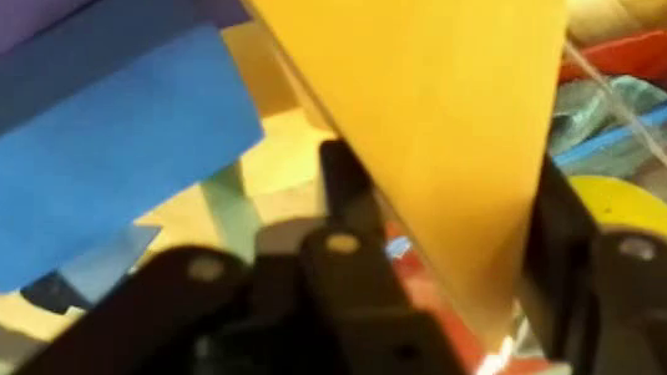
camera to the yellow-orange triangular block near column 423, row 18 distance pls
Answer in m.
~0.151 m.

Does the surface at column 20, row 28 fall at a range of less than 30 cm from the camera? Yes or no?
Yes.

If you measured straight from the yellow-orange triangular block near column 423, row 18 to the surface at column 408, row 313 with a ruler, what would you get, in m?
~0.063 m.

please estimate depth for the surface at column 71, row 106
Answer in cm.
~20.1 cm.

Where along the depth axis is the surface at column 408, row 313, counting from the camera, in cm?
~10.6 cm.

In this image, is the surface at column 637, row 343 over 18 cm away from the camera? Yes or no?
No.

